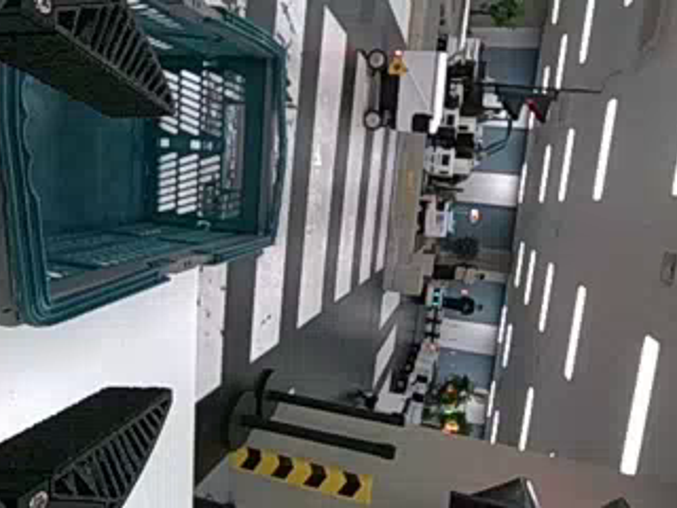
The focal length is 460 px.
Find the distance between the surface at 305,250 and the camera.
a) 165 cm
b) 82 cm
c) 332 cm
d) 668 cm
c)
From the camera, how far is the surface at 371,295?
a) 1092 cm
b) 594 cm
b)
farther from camera: the surface at 675,312 than the surface at 204,125?
a) Yes
b) No
a)
What is the depth value of the surface at 578,291?
a) 1178 cm
b) 607 cm
b)
how far away is the surface at 599,92 from the camera in this shot
a) 611 cm
b) 1032 cm
a)
what depth is the surface at 373,119 at
a) 936 cm
b) 440 cm
c) 4229 cm
d) 1990 cm
b)
How far does the surface at 371,295 sit from the surface at 204,125?
a) 551 cm
b) 355 cm
c) 855 cm
a)
